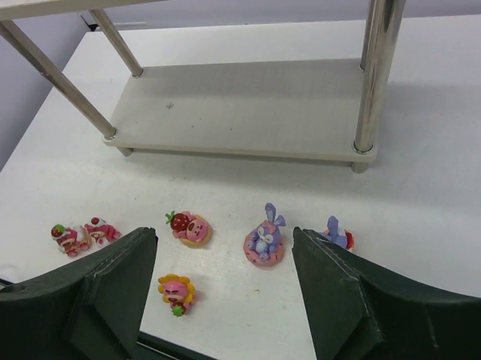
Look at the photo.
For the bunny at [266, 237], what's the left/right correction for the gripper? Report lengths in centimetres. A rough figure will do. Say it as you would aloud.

Six centimetres right

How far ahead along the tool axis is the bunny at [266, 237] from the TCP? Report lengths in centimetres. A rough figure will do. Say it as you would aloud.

Fifteen centimetres

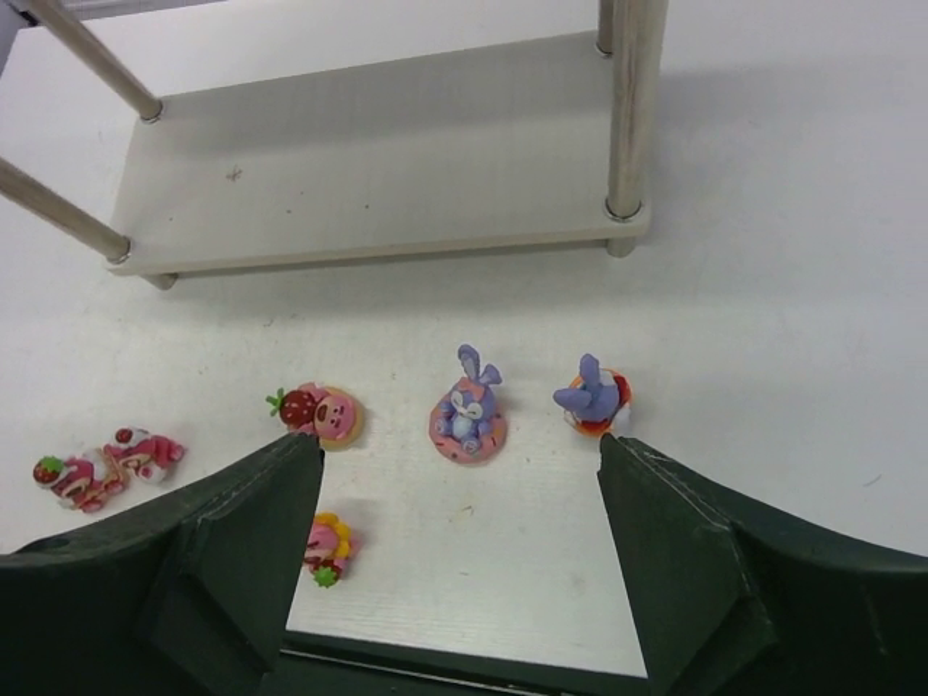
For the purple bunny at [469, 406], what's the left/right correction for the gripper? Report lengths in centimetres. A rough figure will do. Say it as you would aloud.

One centimetre right

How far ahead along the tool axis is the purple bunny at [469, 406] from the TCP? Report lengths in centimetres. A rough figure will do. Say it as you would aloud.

Seventeen centimetres

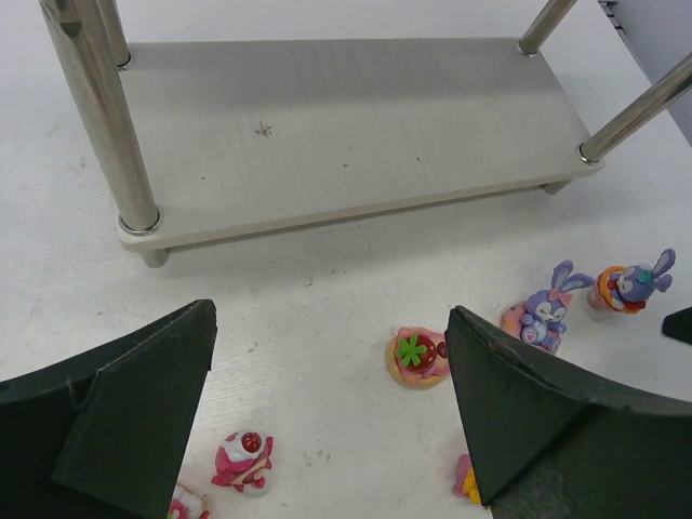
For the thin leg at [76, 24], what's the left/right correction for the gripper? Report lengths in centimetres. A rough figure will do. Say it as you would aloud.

Ten centimetres left

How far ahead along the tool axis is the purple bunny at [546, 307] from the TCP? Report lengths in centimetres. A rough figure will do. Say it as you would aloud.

Fourteen centimetres

